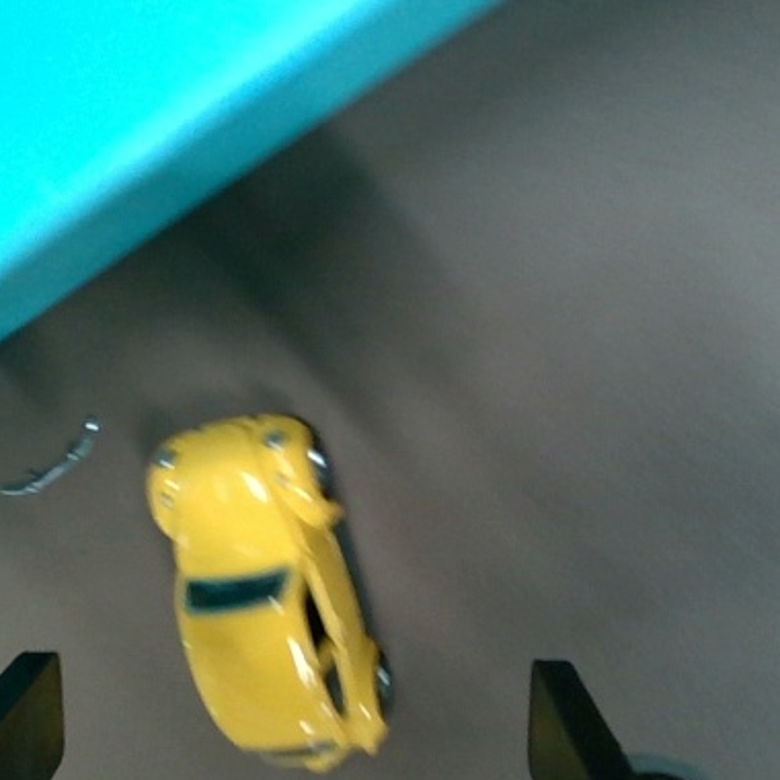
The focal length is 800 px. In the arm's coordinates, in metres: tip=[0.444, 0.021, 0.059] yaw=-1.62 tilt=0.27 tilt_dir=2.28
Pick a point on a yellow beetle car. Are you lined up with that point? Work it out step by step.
Yellow beetle car: at (292, 676)
Spot straight below the gripper: (353, 565)
Error right in the picture ≈ -0.012 m
Error up in the picture ≈ -0.021 m
Picture right, in the arm's axes = (cos(yaw), sin(yaw)) = (cos(-1.62), sin(-1.62)) = (-0.049, -0.999)
Picture up, in the arm's axes = (-sin(yaw), cos(yaw)) = (0.999, -0.049)
Move = error right * picture right + error up * picture up = -0.012 * (-0.049, -0.999) + (-0.021) * (0.999, -0.049) = (-0.020, 0.013) m
Target = tip + move = (0.444, 0.021) + (-0.020, 0.013) = (0.424, 0.034) m
Distance to move = sqrt((-0.020)^2 + 0.013^2) = 0.024 m
Lined up (within 0.02 m)? 0.024 >= 0.02, so no
